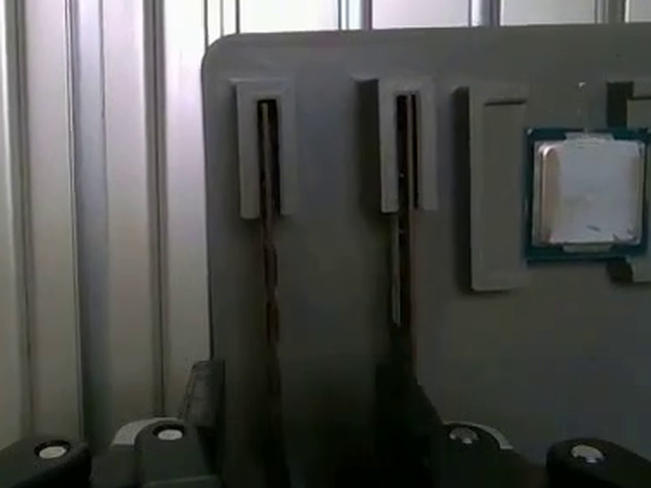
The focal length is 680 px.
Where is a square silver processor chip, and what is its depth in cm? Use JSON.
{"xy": [590, 174], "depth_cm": 18.8}
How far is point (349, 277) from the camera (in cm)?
19.8
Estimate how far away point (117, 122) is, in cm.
19.8
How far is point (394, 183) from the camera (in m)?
0.176
